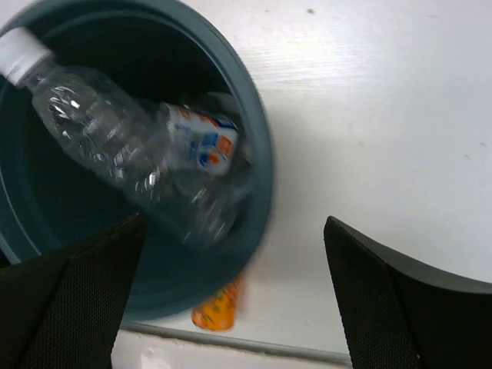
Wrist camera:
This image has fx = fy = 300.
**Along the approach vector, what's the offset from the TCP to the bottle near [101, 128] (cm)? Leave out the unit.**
10

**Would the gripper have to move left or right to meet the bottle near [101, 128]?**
left

